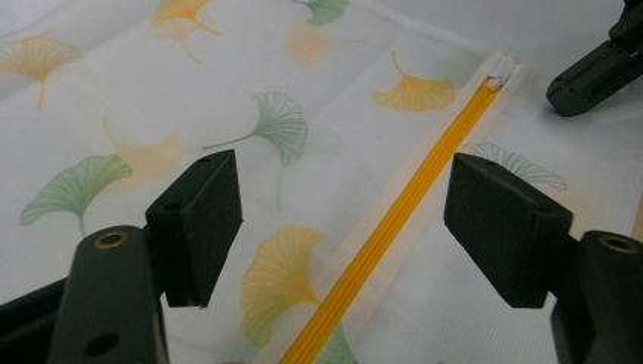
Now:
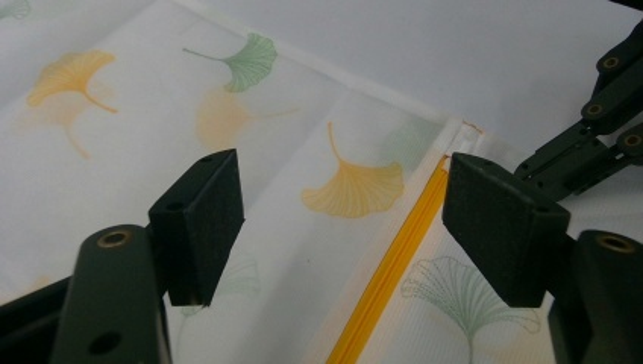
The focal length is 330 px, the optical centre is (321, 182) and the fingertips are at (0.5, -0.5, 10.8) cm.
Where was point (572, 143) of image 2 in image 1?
[600, 55]
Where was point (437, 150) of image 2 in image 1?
[482, 73]
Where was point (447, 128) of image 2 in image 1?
[490, 59]
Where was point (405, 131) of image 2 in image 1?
[456, 59]
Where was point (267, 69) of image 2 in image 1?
[341, 11]
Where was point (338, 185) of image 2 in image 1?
[402, 90]
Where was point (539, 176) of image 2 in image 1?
[571, 84]
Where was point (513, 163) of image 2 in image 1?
[546, 85]
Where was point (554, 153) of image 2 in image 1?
[584, 65]
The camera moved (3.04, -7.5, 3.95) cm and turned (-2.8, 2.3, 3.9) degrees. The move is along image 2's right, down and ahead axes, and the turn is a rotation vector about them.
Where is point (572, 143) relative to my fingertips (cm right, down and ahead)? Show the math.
In image 1: (600, 55)
Lens distortion: small
Corrected for the turn = (600, 55) rotated by (2.8, -2.3, -3.9) degrees = (574, 22)
Parallax in y = 22 - 143 = -121 px
Pixels from centre = 22 - 182 = -160 px
Depth = (focal length * move down - pixels from centre * move ahead) / parallax = (330 * (-7.5) - (-160) * 3.95) / (-121) = (-2475 - (-632)) / (-121) = -1843 / (-121) = 15.2 cm
Right of the camera: about 11.7 cm
Down from the camera: about -1.8 cm
Offset = (right, down, depth) - fingertips = (11.7, -1.8, 15.2) - (0.5, -0.5, 10.8) = (11.2, -1.3, 4.4) cm
If I closed now, would that point be between the fingertips? no
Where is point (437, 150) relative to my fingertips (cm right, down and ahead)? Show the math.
In image 1: (482, 73)
Lens distortion: small
Corrected for the turn = (482, 73) rotated by (2.8, -2.3, -3.9) degrees = (460, 47)
Parallax in y = 47 - 150 = -103 px
Pixels from centre = 47 - 182 = -135 px
Depth = (focal length * move down - pixels from centre * move ahead) / parallax = (330 * (-7.5) - (-135) * 3.95) / (-103) = (-2475 - (-533.25)) / (-103) = -1941.75 / (-103) = 18.9 cm
Right of the camera = (x - centre x) * depth / focal length = (437 - 321) * 18.9 / 330 = 6.6 cm
Down from the camera = (y - centre y) * depth / focal length = (150 - 182) * 18.9 / 330 = -1.8 cm
Offset = (right, down, depth) - fingertips = (6.6, -1.8, 18.9) - (0.5, -0.5, 10.8) = (6.1, -1.3, 8.1) cm
If I closed now, would that point be between the fingertips? no
